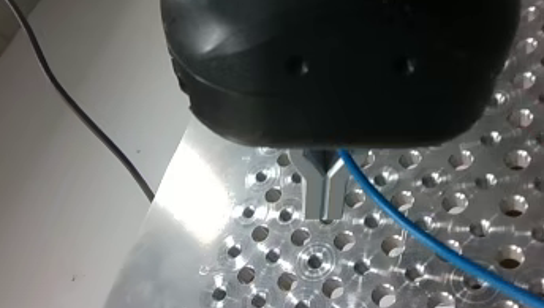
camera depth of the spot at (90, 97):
1733 mm
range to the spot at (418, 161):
200 mm
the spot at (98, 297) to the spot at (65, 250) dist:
227 mm
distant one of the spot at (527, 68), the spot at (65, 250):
The spot at (65, 250)
